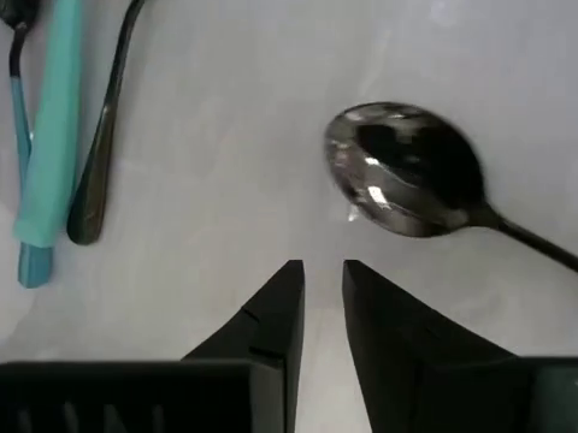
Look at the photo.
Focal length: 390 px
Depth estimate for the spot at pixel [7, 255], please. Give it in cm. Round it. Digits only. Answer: 19
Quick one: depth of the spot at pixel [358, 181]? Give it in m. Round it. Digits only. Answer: 0.12
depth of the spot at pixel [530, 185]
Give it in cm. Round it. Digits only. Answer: 12
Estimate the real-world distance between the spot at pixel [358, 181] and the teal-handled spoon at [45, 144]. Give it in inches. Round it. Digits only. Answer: 5
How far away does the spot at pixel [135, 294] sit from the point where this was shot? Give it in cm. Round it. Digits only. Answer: 17
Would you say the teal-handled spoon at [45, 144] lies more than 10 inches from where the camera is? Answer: No.
